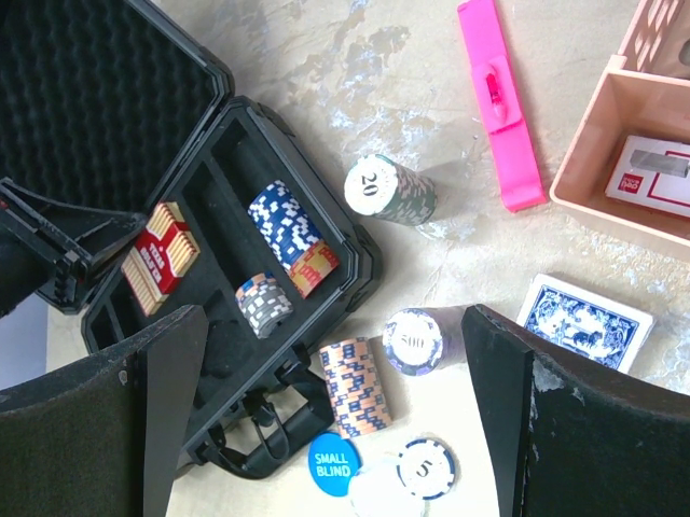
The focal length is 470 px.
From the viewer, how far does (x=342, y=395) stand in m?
0.335

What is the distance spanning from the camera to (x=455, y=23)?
13.90 inches

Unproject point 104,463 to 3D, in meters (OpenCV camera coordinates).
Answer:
(-0.044, 0.038, 0.084)

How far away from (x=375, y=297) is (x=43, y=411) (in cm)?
31.3

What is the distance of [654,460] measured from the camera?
6.0 centimetres

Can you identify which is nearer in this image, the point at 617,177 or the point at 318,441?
the point at 617,177

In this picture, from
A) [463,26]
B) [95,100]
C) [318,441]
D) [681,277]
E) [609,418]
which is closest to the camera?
[609,418]

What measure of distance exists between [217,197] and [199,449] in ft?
0.749

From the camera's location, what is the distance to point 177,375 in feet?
0.400

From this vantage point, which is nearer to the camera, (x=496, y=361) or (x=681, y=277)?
(x=496, y=361)

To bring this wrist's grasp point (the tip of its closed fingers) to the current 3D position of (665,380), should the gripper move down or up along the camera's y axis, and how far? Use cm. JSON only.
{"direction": "down", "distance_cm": 5.1}

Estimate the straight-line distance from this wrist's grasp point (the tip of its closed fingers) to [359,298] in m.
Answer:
0.205

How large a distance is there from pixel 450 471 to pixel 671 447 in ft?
0.957

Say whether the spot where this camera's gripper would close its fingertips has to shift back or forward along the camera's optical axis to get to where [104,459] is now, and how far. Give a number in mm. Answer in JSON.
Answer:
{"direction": "back", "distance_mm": 65}

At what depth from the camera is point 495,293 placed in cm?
32.0

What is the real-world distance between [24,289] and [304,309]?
0.226 metres

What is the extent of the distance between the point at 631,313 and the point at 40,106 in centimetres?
52.8

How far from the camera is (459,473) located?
323mm

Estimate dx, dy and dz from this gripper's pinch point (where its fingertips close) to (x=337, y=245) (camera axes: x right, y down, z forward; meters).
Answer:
(-0.001, -0.027, 0.183)

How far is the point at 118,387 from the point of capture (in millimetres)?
89

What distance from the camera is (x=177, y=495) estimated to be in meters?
0.488

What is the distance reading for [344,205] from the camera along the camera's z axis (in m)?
0.382

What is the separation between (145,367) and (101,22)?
1.393ft

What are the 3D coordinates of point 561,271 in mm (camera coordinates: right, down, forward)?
(137, 9, 298)

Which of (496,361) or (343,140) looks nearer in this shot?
(496,361)

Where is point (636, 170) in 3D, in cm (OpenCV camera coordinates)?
(16.4, -4.9, 26.4)

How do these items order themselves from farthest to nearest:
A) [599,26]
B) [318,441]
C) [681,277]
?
[318,441], [599,26], [681,277]
